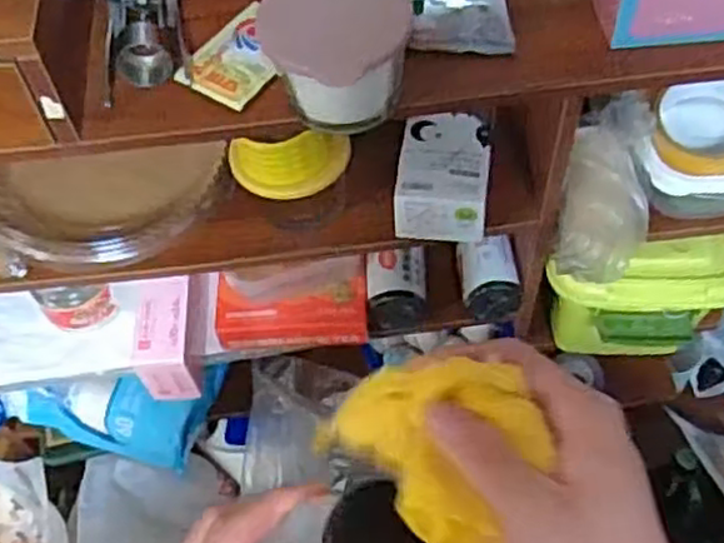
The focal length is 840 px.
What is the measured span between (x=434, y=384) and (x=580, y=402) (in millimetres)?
65

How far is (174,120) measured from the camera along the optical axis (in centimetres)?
56.5

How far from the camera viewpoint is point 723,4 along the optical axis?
0.54m

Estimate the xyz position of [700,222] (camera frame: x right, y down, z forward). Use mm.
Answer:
(294, -43, 717)

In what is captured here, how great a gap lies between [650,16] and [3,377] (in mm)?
651

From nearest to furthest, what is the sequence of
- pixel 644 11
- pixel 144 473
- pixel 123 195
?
pixel 644 11 → pixel 123 195 → pixel 144 473

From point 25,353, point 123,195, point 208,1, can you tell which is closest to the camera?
point 208,1

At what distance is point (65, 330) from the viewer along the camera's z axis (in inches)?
33.19

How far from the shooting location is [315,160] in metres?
0.66

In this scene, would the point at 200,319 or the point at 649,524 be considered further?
the point at 200,319

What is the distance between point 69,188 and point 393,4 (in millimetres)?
353

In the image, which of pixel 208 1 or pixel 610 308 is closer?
pixel 208 1

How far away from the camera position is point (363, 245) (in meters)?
0.75

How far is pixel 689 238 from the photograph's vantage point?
0.76 meters

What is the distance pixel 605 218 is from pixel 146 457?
52.5cm

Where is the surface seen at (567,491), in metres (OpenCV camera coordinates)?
(0.083, 0.088, 0.339)

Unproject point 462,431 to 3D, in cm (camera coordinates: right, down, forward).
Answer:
(4.1, 6.5, 34.4)

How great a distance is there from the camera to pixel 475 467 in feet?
1.11

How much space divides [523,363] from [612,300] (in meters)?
0.40

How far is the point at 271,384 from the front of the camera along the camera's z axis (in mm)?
896

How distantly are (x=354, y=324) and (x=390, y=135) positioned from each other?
194mm

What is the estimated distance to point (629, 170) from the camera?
2.237 feet
